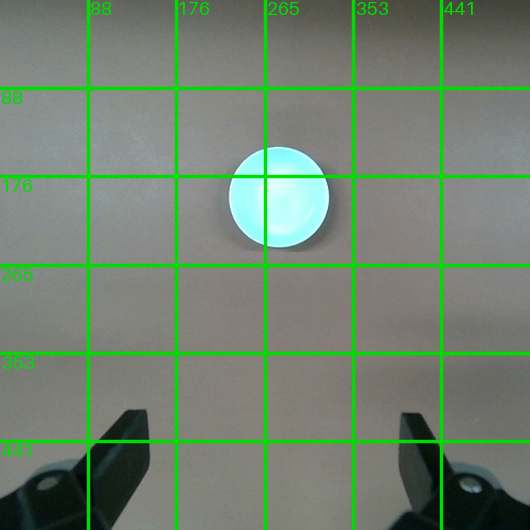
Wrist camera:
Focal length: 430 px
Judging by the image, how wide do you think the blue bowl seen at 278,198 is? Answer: 123 millimeters
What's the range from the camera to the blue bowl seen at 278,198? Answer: 544 millimeters
